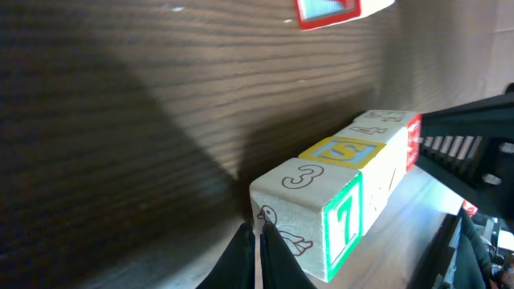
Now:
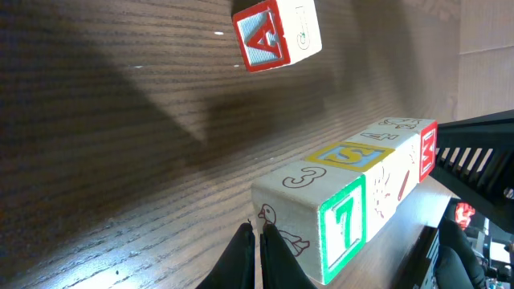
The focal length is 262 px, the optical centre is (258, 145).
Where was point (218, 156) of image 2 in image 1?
[264, 130]
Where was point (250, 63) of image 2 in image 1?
[306, 18]
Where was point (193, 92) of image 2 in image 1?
[241, 50]
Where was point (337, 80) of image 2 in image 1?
[385, 50]
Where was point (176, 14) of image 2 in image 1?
out of view
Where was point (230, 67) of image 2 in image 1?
[281, 22]
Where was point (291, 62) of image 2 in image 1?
[362, 15]
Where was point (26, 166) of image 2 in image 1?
[41, 133]
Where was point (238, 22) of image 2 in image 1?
out of view
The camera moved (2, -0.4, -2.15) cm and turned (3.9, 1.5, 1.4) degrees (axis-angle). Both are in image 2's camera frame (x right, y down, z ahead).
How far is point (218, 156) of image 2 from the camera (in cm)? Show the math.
In image 1: (264, 130)
Lens distortion: small
Without the rotation = (264, 130) rotated by (-3.9, -1.5, -1.4) degrees = (257, 148)
Shift in x = 257 − 218 = 39 px
Pixels from centre = 257 − 258 = -1 px
Depth = (focal length × move right − pixels from centre × move ahead) / shift = (262 × 2 − (-1) × (-2.15)) / 39 = (524 − 2.15) / 39 = 521.85 / 39 = 13.4 cm
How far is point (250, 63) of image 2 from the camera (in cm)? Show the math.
In image 1: (306, 18)
Lens distortion: small
Without the rotation = (306, 18) rotated by (-3.9, -1.5, -1.4) degrees = (295, 39)
Shift in x = 295 − 250 = 45 px
Pixels from centre = 295 − 258 = 37 px
Depth = (focal length × move right − pixels from centre × move ahead) / shift = (262 × 2 − 37 × (-2.15)) / 45 = (524 − (-79.55)) / 45 = 603.55 / 45 = 13.4 cm
